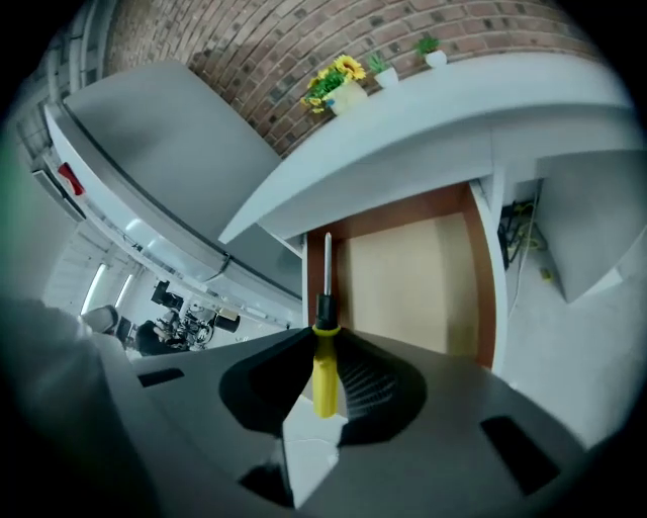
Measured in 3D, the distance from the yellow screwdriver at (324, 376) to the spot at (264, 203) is 15 cm.
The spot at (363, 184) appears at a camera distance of 14 cm.
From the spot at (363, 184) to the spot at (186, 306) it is 198 cm.
